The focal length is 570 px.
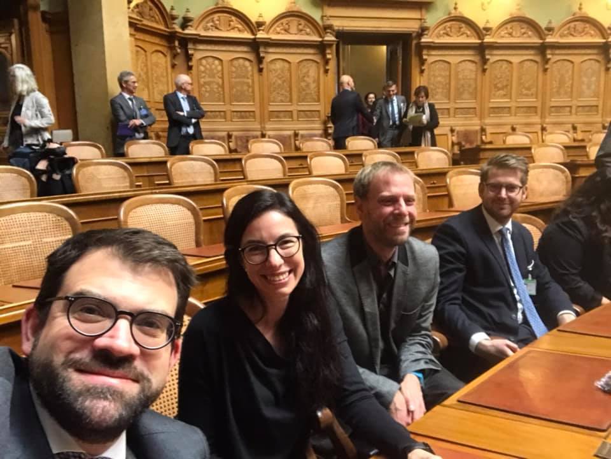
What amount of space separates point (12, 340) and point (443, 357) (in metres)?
1.61

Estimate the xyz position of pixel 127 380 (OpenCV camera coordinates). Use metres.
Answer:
(-0.27, 0.23, 0.85)

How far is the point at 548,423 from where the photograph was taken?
3.86ft

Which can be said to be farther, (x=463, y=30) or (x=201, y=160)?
(x=463, y=30)

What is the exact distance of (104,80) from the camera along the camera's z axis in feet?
22.3

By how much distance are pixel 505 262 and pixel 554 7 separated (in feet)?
31.8

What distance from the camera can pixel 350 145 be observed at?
715 cm

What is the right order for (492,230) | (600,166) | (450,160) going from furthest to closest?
(450,160)
(600,166)
(492,230)

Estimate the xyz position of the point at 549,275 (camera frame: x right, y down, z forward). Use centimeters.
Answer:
(110, 21, 256)

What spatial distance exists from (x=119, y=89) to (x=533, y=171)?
4916mm

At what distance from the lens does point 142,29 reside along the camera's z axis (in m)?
7.71

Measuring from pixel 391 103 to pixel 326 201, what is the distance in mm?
5246

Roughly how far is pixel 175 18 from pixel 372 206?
24.6 ft

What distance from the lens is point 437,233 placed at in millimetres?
2369

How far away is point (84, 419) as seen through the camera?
0.81 meters

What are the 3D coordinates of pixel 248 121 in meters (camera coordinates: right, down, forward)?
(-0.94, -1.78, 9.36)

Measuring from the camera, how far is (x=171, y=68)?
8.57 metres

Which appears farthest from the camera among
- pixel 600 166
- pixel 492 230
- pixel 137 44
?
pixel 137 44

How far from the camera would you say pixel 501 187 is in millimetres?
2322

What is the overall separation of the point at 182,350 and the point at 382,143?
24.3 ft

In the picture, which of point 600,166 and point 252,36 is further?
point 252,36

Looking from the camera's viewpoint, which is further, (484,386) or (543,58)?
(543,58)

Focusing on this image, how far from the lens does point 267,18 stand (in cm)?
925
